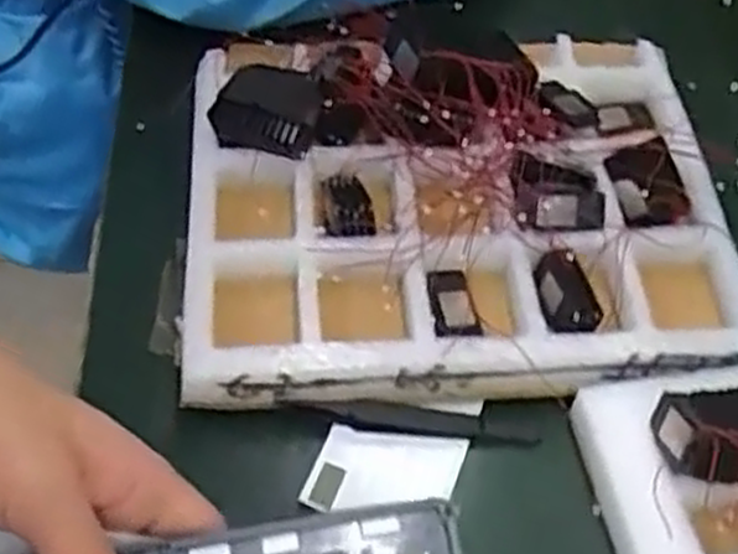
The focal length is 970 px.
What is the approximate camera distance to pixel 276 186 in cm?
47.8

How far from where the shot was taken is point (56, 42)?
2.116ft

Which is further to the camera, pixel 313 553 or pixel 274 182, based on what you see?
pixel 274 182

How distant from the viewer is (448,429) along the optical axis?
0.414 meters

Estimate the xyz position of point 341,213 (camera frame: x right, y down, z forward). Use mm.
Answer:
(-13, -29, 436)

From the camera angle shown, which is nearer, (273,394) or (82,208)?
(273,394)

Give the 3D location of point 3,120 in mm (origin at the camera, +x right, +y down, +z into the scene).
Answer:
(-260, -111, 685)

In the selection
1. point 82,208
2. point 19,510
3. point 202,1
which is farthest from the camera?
point 82,208

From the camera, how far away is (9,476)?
30.8 cm

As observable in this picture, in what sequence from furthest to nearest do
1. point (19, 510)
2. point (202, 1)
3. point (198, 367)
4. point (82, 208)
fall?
point (82, 208) → point (202, 1) → point (198, 367) → point (19, 510)

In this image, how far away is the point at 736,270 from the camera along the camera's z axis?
44.4cm

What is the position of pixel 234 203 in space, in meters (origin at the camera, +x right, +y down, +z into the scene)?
(-0.067, -0.036, 0.480)

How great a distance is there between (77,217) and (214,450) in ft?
1.157

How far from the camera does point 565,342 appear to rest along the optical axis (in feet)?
1.351

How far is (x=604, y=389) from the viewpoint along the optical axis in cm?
40.6

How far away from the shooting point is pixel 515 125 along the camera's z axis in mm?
472

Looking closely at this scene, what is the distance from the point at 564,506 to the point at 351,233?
15.1 cm

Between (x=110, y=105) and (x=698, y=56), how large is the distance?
0.385m

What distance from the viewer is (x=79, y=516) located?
0.316 metres

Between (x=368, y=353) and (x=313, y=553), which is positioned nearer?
(x=313, y=553)

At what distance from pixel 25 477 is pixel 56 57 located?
0.416 metres

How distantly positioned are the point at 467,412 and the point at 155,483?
14.4cm

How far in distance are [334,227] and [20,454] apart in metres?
0.182
